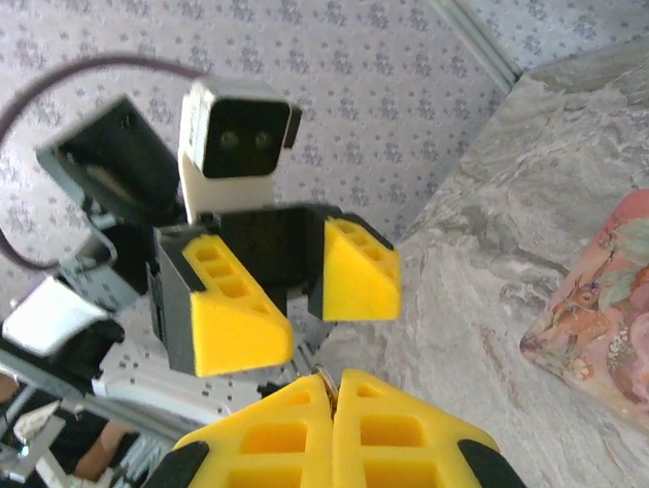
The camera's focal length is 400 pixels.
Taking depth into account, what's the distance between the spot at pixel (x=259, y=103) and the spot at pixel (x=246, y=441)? approximately 13.6cm
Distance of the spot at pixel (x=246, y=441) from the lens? approximately 6.9cm
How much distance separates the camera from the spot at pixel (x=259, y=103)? approximately 16.8cm
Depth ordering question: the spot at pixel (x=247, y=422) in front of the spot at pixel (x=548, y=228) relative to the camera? yes
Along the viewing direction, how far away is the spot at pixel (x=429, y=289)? approximately 62.7cm
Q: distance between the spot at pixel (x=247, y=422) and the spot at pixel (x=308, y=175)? approximately 72.6cm
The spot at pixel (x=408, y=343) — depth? approximately 59.0cm
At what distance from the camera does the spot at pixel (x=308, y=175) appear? approximately 77.8cm
